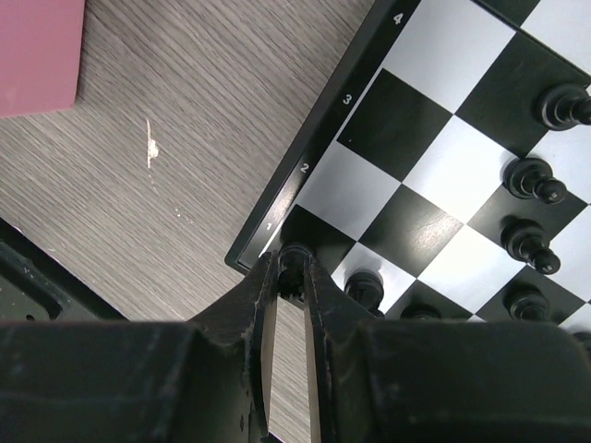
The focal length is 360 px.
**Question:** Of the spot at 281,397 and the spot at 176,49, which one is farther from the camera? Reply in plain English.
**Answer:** The spot at 281,397 is further away.

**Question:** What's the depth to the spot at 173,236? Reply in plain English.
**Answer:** 7.5 inches, roughly.

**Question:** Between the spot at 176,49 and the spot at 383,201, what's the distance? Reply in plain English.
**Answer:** Straight line: 4.3 inches.

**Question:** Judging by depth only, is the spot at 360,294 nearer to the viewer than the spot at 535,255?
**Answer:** no

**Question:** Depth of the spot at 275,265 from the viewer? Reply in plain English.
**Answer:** Depth: 5.3 inches.

